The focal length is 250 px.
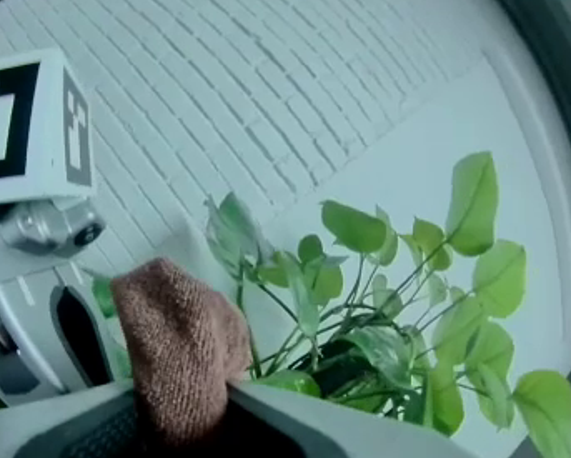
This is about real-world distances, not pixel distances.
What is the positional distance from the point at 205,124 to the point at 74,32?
0.553 metres

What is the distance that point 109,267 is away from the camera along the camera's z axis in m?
0.534

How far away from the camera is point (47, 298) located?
0.244ft

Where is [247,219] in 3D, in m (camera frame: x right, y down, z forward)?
(-0.068, -0.019, 0.463)

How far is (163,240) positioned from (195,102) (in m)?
0.377

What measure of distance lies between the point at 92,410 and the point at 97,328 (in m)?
0.082

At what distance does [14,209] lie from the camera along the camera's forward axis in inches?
2.27

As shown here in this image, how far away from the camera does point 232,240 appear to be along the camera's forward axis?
36.8 centimetres

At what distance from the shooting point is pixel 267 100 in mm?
658

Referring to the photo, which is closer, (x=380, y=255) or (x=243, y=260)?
(x=243, y=260)

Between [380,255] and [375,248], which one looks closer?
[375,248]

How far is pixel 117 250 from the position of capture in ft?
1.778

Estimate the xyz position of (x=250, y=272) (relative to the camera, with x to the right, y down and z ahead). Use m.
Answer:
(-0.051, 0.066, 0.382)

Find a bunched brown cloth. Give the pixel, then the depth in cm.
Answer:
(180, 345), 7.5 cm

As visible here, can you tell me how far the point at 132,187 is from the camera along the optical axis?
0.554 metres

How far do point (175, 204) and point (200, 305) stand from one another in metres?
0.563

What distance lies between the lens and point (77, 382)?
0.069 meters

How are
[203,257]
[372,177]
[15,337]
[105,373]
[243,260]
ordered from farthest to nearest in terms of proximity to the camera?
[372,177]
[203,257]
[243,260]
[105,373]
[15,337]
